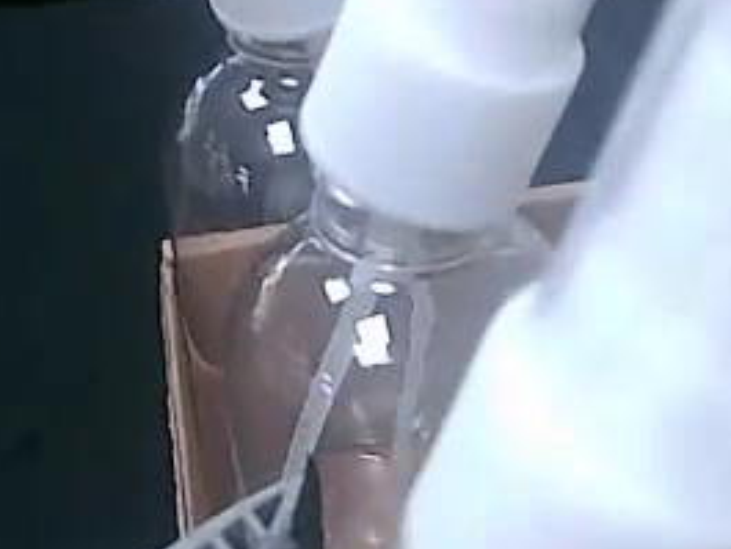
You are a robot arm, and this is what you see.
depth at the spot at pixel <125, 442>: 26.5 cm.
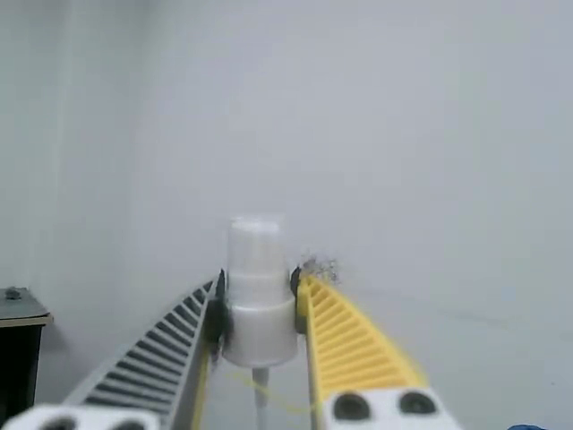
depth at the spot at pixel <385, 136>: 48.1 cm.
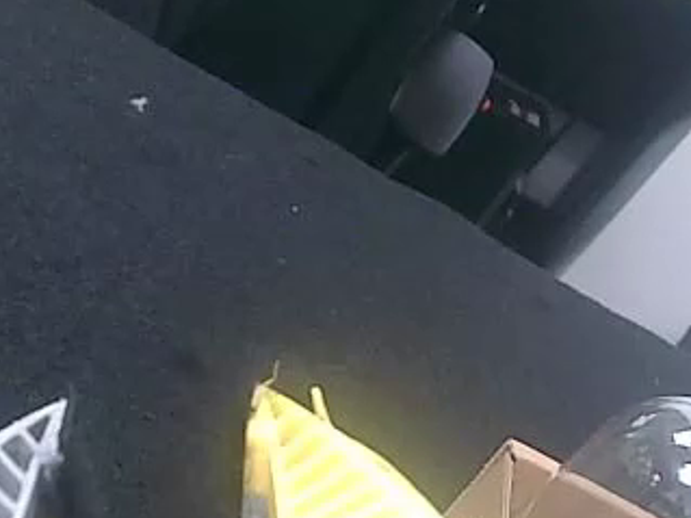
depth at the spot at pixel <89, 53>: 39.1 cm.
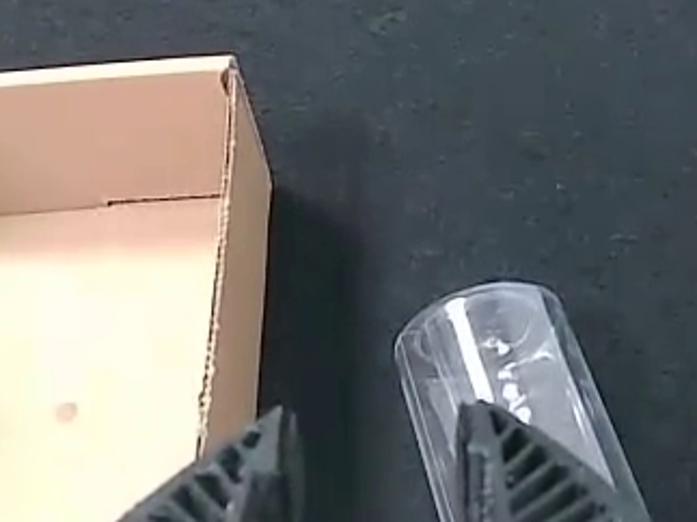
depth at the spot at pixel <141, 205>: 29.6 cm.
